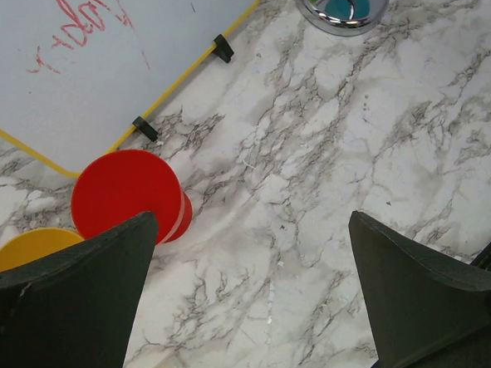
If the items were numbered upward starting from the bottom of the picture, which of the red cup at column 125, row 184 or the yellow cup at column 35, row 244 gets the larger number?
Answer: The red cup
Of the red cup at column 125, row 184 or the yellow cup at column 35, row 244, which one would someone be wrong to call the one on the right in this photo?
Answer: The yellow cup
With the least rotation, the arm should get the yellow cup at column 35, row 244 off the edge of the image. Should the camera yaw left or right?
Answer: Right
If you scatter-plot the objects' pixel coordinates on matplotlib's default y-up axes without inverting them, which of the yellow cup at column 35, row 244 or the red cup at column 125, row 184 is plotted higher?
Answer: The yellow cup
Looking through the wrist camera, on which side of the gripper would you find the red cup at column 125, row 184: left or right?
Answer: Left
